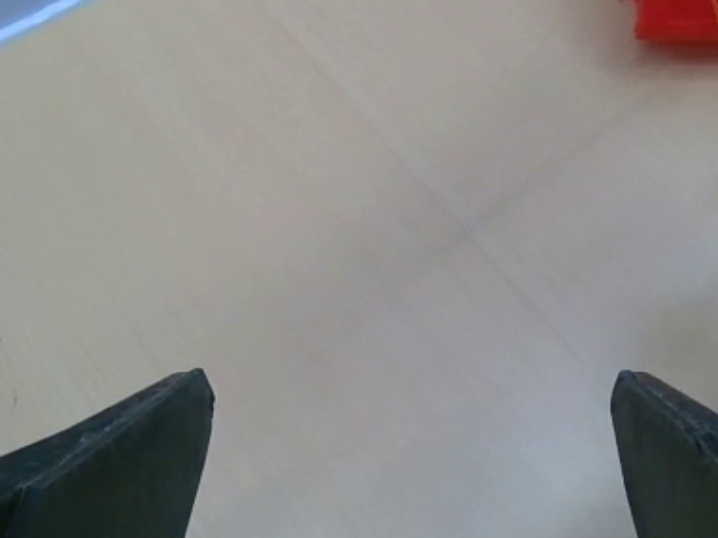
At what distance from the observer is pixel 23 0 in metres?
0.449

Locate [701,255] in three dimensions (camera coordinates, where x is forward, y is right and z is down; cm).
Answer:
(34.7, 16.8, -0.7)

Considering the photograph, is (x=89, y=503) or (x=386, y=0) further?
(x=386, y=0)

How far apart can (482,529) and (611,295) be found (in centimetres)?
12.6

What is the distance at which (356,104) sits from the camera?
0.406m

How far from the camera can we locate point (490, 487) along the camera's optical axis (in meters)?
0.308

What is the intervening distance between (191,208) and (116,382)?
3.72 inches

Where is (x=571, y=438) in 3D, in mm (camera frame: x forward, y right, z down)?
(314, 93, 75)

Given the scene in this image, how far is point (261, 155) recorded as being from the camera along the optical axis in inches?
15.61

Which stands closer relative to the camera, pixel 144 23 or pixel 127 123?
pixel 127 123

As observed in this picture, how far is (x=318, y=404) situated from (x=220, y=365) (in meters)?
0.050

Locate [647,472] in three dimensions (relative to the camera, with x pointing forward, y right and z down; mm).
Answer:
(124, 51, 36)

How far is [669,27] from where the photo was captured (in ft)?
1.224

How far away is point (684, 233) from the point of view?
1.158 feet

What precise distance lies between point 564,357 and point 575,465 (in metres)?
0.050

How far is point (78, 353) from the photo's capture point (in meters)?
0.355

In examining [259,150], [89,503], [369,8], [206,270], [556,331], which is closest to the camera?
[89,503]

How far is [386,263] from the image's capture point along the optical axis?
36.1 cm

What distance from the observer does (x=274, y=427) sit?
1.084 ft

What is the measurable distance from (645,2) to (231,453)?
299 mm

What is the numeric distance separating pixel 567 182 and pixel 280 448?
0.193 m

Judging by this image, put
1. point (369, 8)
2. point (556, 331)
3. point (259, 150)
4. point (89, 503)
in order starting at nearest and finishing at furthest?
point (89, 503) < point (556, 331) < point (259, 150) < point (369, 8)

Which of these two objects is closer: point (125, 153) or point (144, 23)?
point (125, 153)
